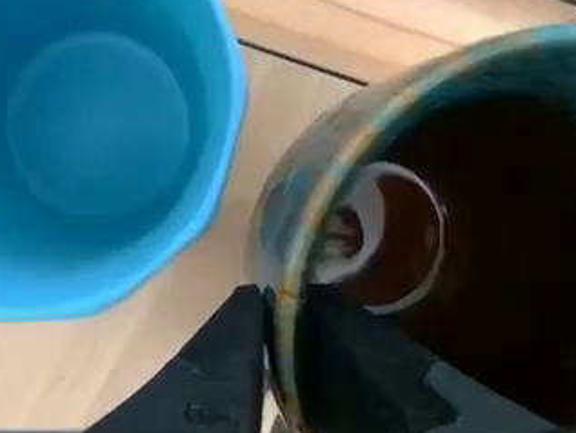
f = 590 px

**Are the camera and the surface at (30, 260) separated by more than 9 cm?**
yes

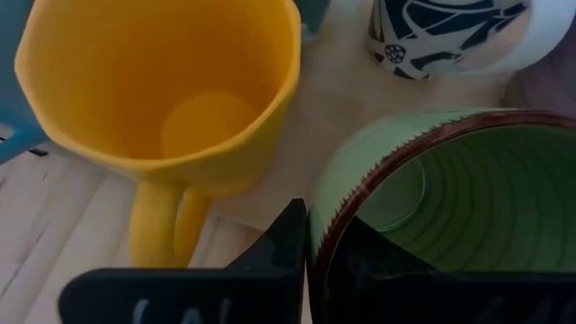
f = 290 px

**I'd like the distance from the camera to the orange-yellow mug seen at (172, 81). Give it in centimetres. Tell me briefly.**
Roughly 16.4 cm.

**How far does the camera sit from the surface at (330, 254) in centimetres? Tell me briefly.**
Its depth is about 7.2 cm.

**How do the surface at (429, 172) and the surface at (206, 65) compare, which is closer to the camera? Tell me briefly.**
the surface at (429, 172)

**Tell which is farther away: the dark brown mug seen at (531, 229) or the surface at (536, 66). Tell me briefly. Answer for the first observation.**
Probably the dark brown mug seen at (531, 229).

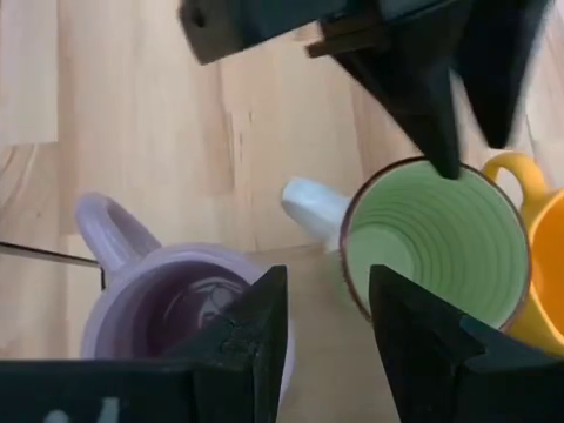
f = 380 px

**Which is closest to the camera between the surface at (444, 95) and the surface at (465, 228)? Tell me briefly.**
The surface at (444, 95) is nearer.

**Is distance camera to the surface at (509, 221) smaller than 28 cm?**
yes

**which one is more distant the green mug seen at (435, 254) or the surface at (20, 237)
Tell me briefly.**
Looks like the surface at (20, 237).

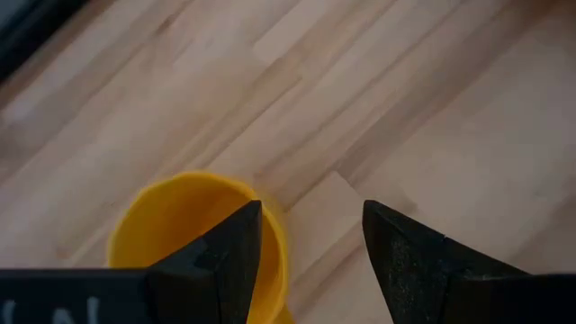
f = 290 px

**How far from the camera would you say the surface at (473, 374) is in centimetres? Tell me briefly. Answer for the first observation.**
Around 17.3 cm.

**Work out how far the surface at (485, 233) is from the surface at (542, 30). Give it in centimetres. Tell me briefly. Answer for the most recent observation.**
approx 15.9 cm

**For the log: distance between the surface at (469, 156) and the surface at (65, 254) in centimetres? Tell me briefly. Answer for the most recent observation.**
It's about 33.3 cm.

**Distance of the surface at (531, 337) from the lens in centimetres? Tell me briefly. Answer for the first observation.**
17.1 cm.

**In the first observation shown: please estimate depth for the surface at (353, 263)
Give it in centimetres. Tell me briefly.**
Looks like 20.4 cm.

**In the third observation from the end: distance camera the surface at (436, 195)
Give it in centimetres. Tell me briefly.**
I'd say 13.5 cm.

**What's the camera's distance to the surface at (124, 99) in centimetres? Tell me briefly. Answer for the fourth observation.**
24.0 cm or so.

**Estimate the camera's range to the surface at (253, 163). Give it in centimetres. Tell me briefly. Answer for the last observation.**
Around 23.0 cm.

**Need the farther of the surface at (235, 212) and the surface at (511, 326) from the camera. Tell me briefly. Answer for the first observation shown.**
The more distant is the surface at (235, 212).

